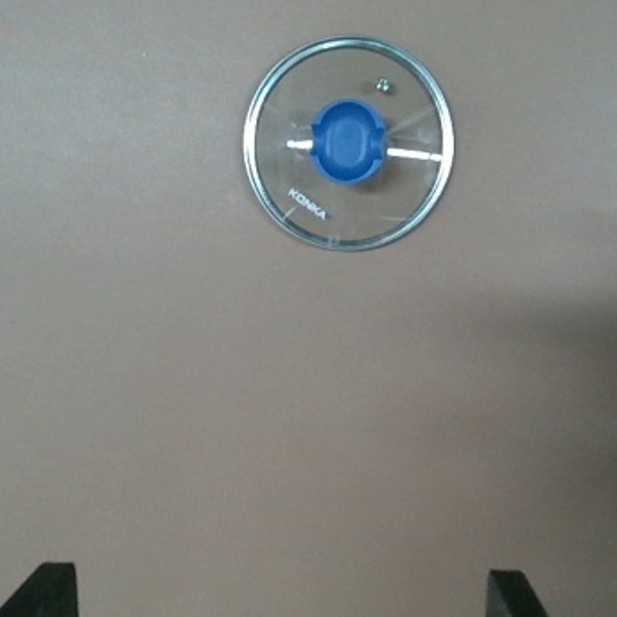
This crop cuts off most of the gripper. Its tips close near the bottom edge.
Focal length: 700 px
| the lid @ 347,122 left/right of gripper | right |
| axial distance tip to the lid @ 347,122 | 37.7 centimeters |
